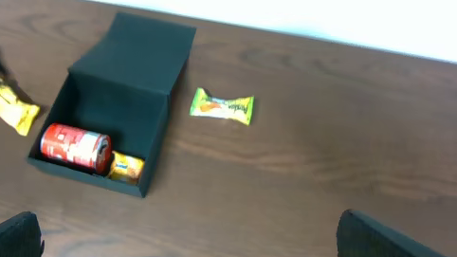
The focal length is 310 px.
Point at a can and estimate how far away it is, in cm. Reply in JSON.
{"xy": [74, 145], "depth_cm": 52.4}
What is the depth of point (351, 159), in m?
0.600
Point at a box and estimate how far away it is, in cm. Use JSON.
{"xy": [112, 102], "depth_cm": 63.5}
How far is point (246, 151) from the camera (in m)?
0.603
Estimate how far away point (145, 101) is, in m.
0.603
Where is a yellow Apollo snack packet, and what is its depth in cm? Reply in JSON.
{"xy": [210, 107], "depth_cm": 62.2}
